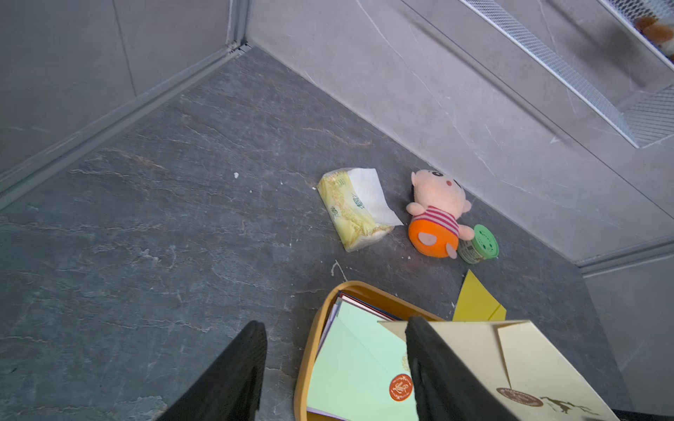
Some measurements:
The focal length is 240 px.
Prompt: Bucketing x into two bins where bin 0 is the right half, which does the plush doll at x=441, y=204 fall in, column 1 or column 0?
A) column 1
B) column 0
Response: B) column 0

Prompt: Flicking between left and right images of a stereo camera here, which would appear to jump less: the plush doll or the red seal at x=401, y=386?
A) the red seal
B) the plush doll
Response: B) the plush doll

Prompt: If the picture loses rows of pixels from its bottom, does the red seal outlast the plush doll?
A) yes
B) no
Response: B) no

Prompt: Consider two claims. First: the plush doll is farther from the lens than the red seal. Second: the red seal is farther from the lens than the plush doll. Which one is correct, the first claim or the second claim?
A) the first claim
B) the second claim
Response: A) the first claim

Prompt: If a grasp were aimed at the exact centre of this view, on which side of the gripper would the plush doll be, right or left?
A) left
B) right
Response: B) right

